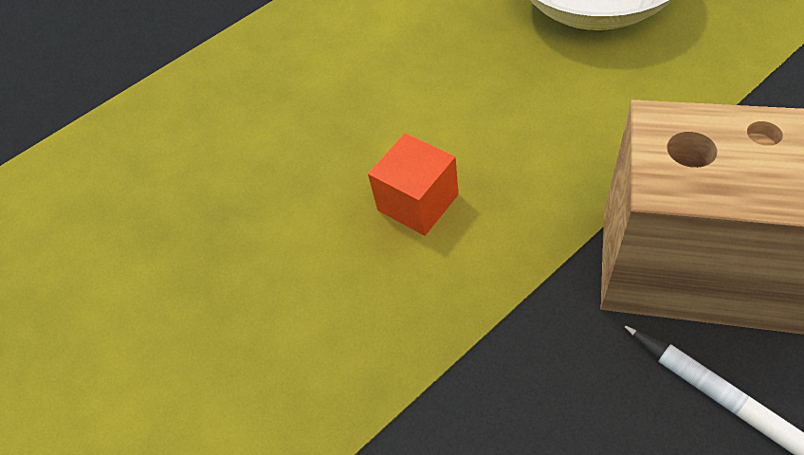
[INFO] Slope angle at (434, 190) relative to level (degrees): 89
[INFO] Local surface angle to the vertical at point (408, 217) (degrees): 0
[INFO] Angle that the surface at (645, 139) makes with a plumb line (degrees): 90
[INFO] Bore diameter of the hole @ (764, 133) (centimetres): 1.1
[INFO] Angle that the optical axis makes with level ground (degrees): 55
